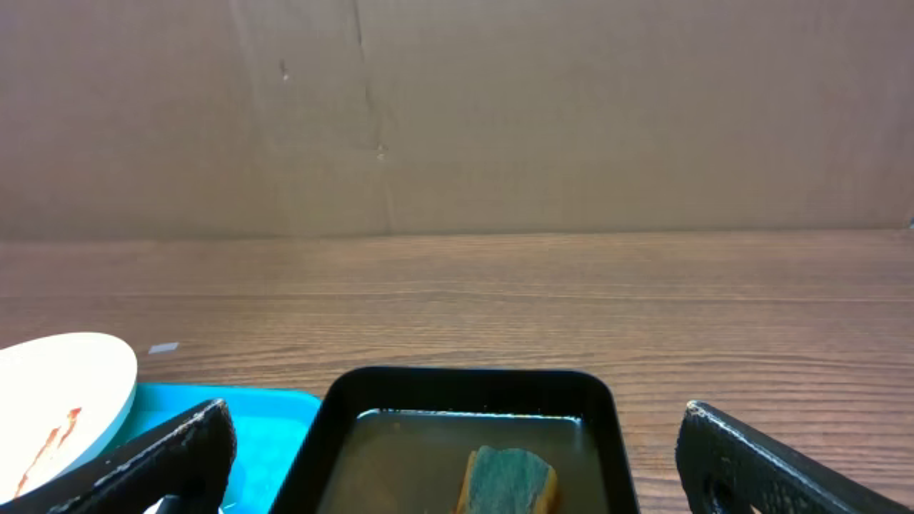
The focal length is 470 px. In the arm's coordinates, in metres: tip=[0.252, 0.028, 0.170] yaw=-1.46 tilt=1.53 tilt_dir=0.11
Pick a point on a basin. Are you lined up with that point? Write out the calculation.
Basin: at (471, 384)
Spot straight below the gripper: below the image
Offset right in the image ≈ 0.002 m
Offset up in the image ≈ 0.181 m
Image right, in the arm's axes = (cos(yaw), sin(yaw)) = (cos(-1.46), sin(-1.46)) = (0.111, -0.994)
Image up, in the arm's axes = (-sin(yaw), cos(yaw)) = (0.994, 0.111)
Move = offset right × image right + offset up × image up = 0.002 × (0.111, -0.994) + 0.181 × (0.994, 0.111) = (0.180, 0.018) m
Goal = tip + move = (0.252, 0.028) + (0.180, 0.018) = (0.432, 0.046) m
Length of the move = √(0.180² + 0.018²) = 0.181 m
Lined up (within 0.02 m)? 0.181 ≥ 0.02, so no
